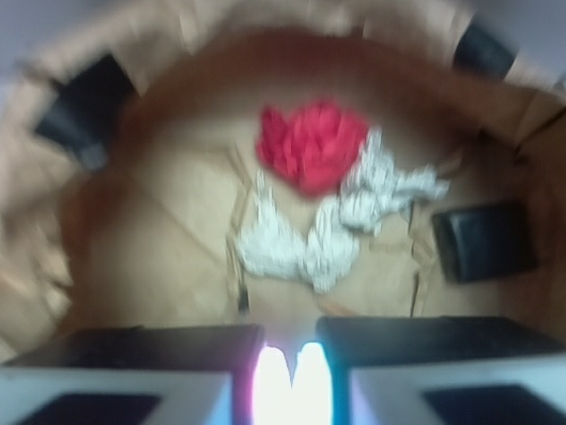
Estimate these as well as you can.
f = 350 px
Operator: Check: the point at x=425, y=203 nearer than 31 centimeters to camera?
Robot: yes
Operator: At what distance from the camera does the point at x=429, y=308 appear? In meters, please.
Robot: about 0.221 meters
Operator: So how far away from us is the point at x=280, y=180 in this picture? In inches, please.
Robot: about 8.1 inches
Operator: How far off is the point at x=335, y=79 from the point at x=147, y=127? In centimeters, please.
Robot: about 11.2 centimeters
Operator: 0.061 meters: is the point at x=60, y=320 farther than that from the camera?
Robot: yes
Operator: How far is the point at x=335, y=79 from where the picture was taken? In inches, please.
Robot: about 7.8 inches
